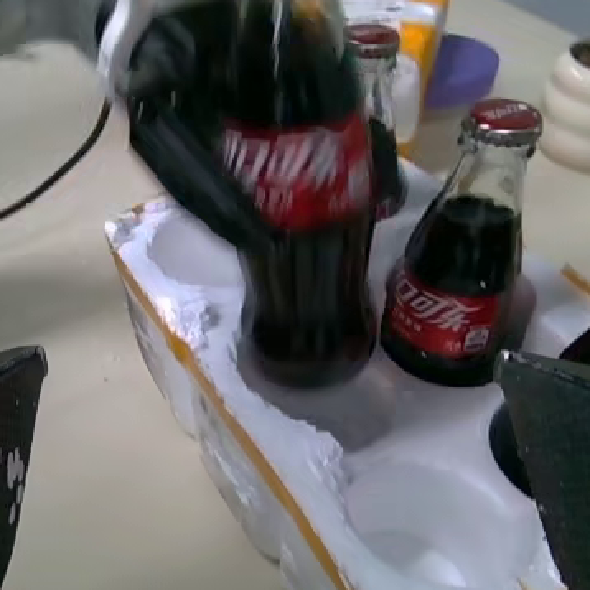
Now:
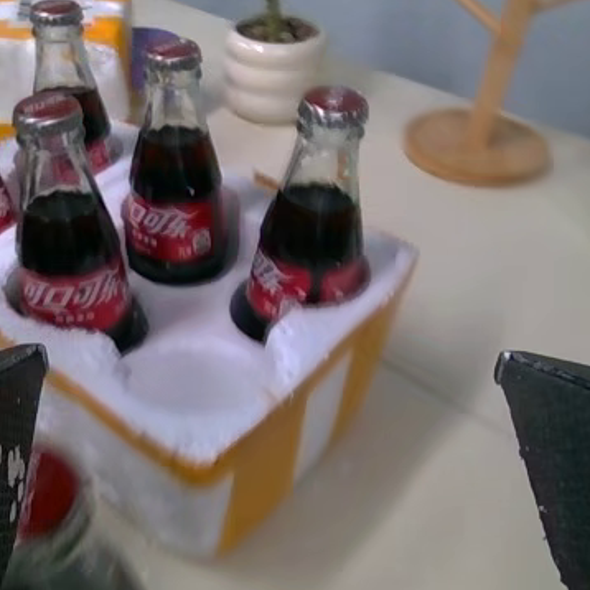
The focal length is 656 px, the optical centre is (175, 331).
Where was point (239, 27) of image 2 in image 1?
[575, 47]
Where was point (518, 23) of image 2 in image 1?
out of view
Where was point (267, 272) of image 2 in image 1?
hidden
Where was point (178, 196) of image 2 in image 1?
[463, 286]
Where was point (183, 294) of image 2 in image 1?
[438, 394]
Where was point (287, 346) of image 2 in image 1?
hidden
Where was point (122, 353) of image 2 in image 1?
[348, 457]
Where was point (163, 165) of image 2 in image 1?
[455, 246]
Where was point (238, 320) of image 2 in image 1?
[499, 450]
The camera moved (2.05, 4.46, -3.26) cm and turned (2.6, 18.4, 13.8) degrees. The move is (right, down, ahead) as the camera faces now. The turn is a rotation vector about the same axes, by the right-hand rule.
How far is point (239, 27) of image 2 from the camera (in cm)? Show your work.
In image 1: (575, 47)
Lens distortion: too large to triangulate
Estimated depth ≈ 62.6 cm
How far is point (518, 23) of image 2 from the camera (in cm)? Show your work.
In image 1: out of view, so can't triangulate
Estimated depth ≈ 51.1 cm
